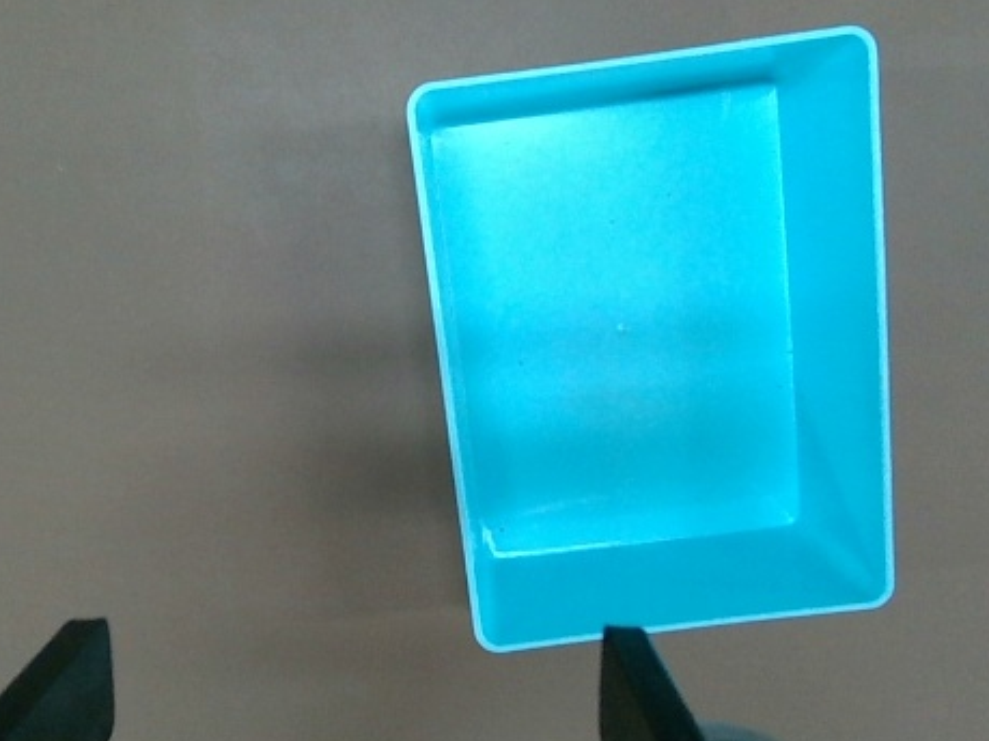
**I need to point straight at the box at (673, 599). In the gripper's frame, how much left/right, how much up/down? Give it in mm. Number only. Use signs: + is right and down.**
(169, 135)

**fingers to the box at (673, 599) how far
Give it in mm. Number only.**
392

